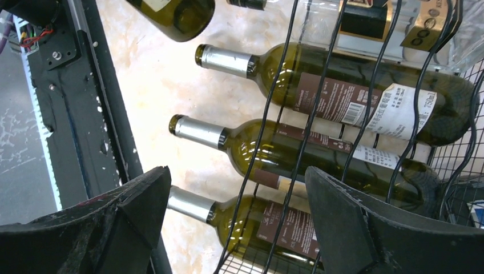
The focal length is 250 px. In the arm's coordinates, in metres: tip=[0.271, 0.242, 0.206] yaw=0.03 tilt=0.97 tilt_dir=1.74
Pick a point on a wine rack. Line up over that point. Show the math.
Wine rack: at (456, 155)
Spot straight below the gripper: (258, 167)
Error right in the picture ≈ 0.224 m
Error up in the picture ≈ 0.013 m
Picture right, in the arm's axes = (cos(yaw), sin(yaw)) = (cos(0.03), sin(0.03)) = (1.000, 0.030)
Picture up, in the arm's axes = (-sin(yaw), cos(yaw)) = (-0.030, 1.000)
Move = error right × picture right + error up × picture up = 0.224 × (1.000, 0.030) + 0.013 × (-0.030, 1.000) = (0.224, 0.020) m
Goal = tip + move = (0.271, 0.242) + (0.224, 0.020) = (0.495, 0.262) m
Distance to move = √(0.224² + 0.020²) = 0.225 m
Lined up before moving (within 0.02 m)? 0.225 ≥ 0.02, so no
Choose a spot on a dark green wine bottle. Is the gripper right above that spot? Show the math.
Dark green wine bottle: at (296, 250)
Spot straight below the gripper: (258, 167)
Error right in the picture ≈ 0.039 m
Error up in the picture ≈ -0.082 m
Picture right, in the arm's axes = (cos(yaw), sin(yaw)) = (cos(0.03), sin(0.03)) = (1.000, 0.030)
Picture up, in the arm's axes = (-sin(yaw), cos(yaw)) = (-0.030, 1.000)
Move = error right × picture right + error up × picture up = 0.039 × (1.000, 0.030) + (-0.082) × (-0.030, 1.000) = (0.041, -0.081) m
Goal = tip + move = (0.271, 0.242) + (0.041, -0.081) = (0.312, 0.161) m
Distance to move = √(0.041² + (-0.081)²) = 0.091 m
Lined up (within 0.02 m)? 0.091 ≥ 0.02, so no
